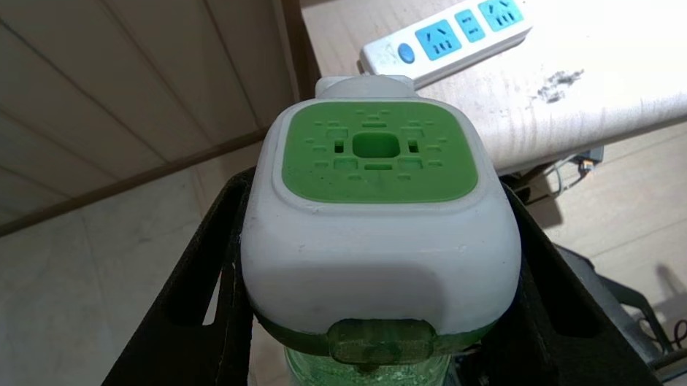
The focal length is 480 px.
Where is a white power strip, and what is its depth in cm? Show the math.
Location: (480, 27)
Opposite edges: (435, 14), (459, 69)
Apparent span = sqrt((459 - 435)^2 + (69 - 14)^2) = 60 px
Real span: about 5.7 cm
Depth = focal length * real span / apparent span = 480 * 5.7 / 60 = 45.6 cm
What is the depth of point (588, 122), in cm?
45.5
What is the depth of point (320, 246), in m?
0.08
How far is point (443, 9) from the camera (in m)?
0.48
